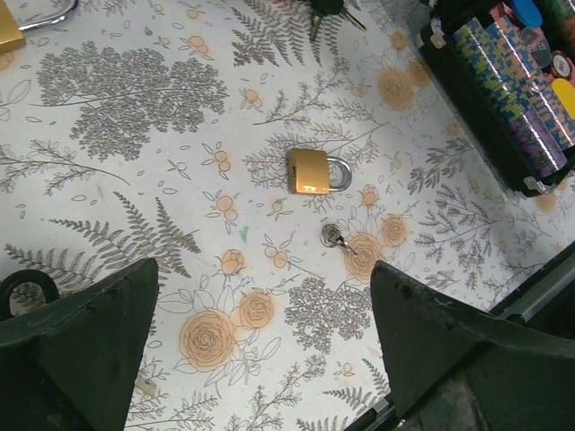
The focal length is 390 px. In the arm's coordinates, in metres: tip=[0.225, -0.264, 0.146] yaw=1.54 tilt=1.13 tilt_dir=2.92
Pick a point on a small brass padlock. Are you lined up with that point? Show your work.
Small brass padlock: pixel (308, 171)
Going straight down, the gripper lands at: (190, 284)
Offset right in the image: about 0.087 m
Offset up in the image: about 0.091 m
Image right, in the arm's axes = (cos(yaw), sin(yaw)) = (cos(1.54), sin(1.54)) = (0.031, 1.000)
Image up, in the arm's axes = (-sin(yaw), cos(yaw)) = (-1.000, 0.031)
Move = offset right * image right + offset up * image up = 0.087 * (0.031, 1.000) + 0.091 * (-1.000, 0.031) = (-0.088, 0.090) m
New position = tip + move = (0.225, -0.264) + (-0.088, 0.090) = (0.137, -0.174) m
Length of the move = sqrt((-0.088)^2 + 0.090^2) = 0.126 m
Lined up (within 0.02 m)? 0.126 >= 0.02, so no
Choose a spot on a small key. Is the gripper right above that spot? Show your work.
Small key: pixel (334, 239)
Going straight down, the gripper lands at: (190, 284)
Offset right in the image: about 0.117 m
Offset up in the image: about 0.040 m
Image right, in the arm's axes = (cos(yaw), sin(yaw)) = (cos(1.54), sin(1.54)) = (0.031, 1.000)
Image up, in the arm's axes = (-sin(yaw), cos(yaw)) = (-1.000, 0.031)
Move = offset right * image right + offset up * image up = 0.117 * (0.031, 1.000) + 0.040 * (-1.000, 0.031) = (-0.036, 0.118) m
New position = tip + move = (0.225, -0.264) + (-0.036, 0.118) = (0.189, -0.146) m
Length of the move = sqrt((-0.036)^2 + 0.118^2) = 0.123 m
Lined up (within 0.02 m)? 0.123 >= 0.02, so no
